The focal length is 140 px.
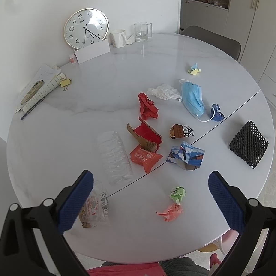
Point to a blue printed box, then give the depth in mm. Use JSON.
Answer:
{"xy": [186, 155], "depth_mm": 310}

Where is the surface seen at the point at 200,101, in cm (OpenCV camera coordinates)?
(18.8, -10.9, 39.5)

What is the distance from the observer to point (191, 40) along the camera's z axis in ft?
2.39

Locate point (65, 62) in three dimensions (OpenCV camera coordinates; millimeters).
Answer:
(-454, -454, 703)

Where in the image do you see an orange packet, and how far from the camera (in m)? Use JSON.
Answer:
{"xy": [145, 157], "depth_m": 0.330}

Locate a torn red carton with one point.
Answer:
[145, 136]

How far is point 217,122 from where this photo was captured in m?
0.39

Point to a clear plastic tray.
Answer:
(114, 160)

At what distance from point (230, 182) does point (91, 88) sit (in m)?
0.57

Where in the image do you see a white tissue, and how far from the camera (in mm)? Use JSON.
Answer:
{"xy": [164, 92], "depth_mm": 432}

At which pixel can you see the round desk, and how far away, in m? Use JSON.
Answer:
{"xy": [65, 132], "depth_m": 0.430}

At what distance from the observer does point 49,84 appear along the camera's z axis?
534 millimetres

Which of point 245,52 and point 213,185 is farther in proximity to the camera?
point 245,52

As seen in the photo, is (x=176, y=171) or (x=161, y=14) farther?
(x=161, y=14)

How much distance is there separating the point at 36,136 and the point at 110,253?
1.499 ft

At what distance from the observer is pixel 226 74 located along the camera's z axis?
519mm

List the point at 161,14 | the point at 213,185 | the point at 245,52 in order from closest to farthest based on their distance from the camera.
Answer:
the point at 213,185 < the point at 161,14 < the point at 245,52

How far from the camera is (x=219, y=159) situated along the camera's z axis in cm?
33.2

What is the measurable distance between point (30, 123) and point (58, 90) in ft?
0.65

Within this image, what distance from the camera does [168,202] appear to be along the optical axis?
0.976 feet

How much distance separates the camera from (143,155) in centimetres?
33.4

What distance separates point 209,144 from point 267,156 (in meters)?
0.22

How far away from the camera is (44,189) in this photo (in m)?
0.34
